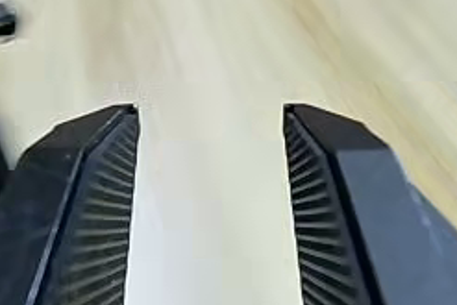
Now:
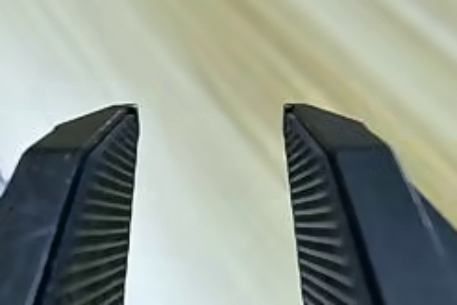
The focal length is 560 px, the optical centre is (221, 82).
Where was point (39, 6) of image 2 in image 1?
[251, 82]
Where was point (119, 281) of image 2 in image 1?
on the gripper
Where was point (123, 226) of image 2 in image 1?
on the gripper
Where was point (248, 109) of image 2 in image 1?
hidden
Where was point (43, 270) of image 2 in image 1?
on the gripper
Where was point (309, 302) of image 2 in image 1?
on the gripper
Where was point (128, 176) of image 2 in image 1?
on the gripper
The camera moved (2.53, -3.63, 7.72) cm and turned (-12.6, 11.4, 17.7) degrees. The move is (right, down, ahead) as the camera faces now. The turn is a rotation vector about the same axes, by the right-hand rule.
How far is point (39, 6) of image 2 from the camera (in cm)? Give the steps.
Match in image 1: (251, 82)
Lens distortion: small
Corrected for the turn = (251, 82) rotated by (12.6, -11.4, -17.7) degrees = (119, -34)
Shift in x = 119 − 39 = 80 px
Pixels from centre = 119 − 221 = -102 px
Depth = (focal length × move right − pixels from centre × move ahead) ÷ shift = (560 × 2.53 − (-102) × 7.72) ÷ 80 = (1416.8 − (-787.44)) ÷ 80 = 2204.24 ÷ 80 = 27.6 cm
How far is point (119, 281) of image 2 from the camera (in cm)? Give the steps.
Match in image 1: it moves with the camera, so can't triangulate
Depth by eye ≈ 8.3 cm
